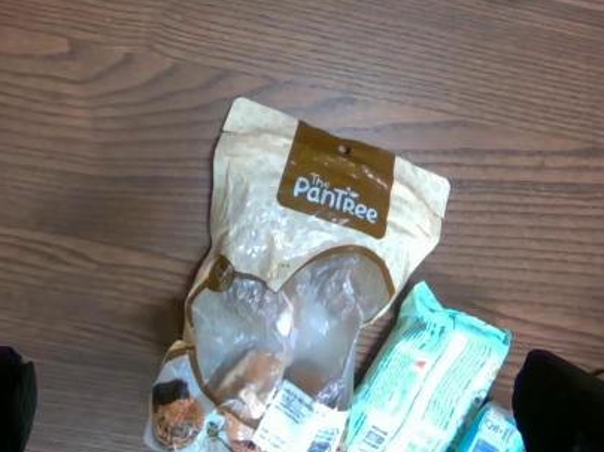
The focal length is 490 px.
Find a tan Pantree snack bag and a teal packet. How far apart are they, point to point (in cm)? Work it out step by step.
Tan Pantree snack bag: pixel (328, 209), depth ≈ 28.5 cm
Teal packet: pixel (442, 355), depth ≈ 30.0 cm
Offset across the image ≈ 11.6 cm
Depth offset = 30.0 − 28.5 = 1.5 cm
Distance = √(offset across the image² + depth offset²) = √(11.6² + 1.5²) = 11.7 cm
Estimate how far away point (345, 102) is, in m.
0.320
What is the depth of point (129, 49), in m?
0.307
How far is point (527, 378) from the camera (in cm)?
9.0
